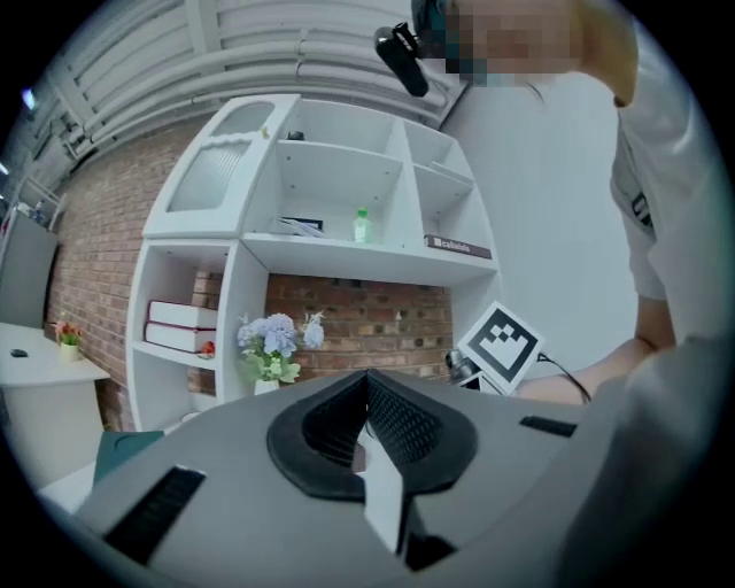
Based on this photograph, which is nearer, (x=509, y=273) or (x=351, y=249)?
(x=351, y=249)

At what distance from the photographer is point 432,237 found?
41.0 centimetres

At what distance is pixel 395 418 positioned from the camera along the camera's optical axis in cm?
7.3

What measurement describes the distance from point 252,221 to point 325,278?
0.336 metres

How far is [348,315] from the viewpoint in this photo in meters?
0.632

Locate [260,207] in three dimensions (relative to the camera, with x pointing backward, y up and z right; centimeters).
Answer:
(-38.1, 20.6, -26.8)

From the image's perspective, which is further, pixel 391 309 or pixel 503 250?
pixel 503 250

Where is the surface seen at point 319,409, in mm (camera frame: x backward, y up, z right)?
(-62, -51, -19)

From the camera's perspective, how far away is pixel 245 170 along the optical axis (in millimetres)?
315

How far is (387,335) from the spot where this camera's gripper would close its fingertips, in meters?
0.560

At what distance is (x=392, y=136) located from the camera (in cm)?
58.2

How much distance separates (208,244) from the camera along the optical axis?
28.5 centimetres

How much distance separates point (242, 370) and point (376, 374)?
1.151ft

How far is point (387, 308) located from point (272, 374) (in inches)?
18.35

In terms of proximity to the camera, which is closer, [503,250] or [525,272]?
[525,272]

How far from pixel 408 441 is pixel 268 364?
33.4cm

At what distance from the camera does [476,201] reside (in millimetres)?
524

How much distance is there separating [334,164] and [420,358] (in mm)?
775

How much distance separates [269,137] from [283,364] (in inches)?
22.78

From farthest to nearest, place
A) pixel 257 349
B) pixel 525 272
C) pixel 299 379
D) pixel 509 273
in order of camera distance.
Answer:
1. pixel 509 273
2. pixel 525 272
3. pixel 299 379
4. pixel 257 349

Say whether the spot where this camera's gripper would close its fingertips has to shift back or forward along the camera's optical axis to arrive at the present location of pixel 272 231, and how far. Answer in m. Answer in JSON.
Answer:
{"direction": "forward", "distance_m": 0.213}

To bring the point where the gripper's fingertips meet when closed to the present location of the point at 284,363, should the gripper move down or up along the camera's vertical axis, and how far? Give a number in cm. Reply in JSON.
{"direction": "down", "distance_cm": 9.9}

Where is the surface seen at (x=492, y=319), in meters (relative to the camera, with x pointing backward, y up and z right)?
(-0.141, -0.031, 0.120)

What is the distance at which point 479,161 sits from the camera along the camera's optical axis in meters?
0.835

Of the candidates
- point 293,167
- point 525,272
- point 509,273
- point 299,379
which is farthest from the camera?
point 509,273

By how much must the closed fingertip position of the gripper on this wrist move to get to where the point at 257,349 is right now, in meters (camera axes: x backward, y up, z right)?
(-0.194, -0.072, -0.223)

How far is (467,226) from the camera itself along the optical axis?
0.566 meters
